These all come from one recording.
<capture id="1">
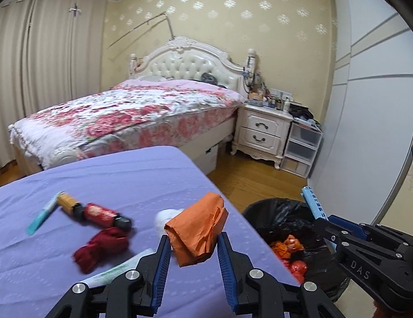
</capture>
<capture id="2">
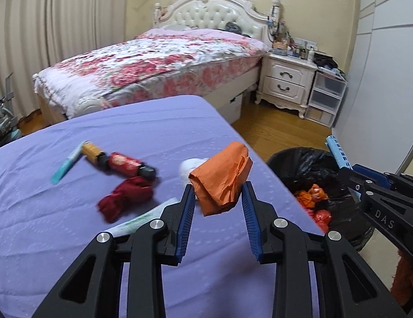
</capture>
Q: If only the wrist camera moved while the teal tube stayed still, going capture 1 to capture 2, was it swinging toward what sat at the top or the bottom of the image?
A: The bottom.
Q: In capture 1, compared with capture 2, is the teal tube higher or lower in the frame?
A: Lower.
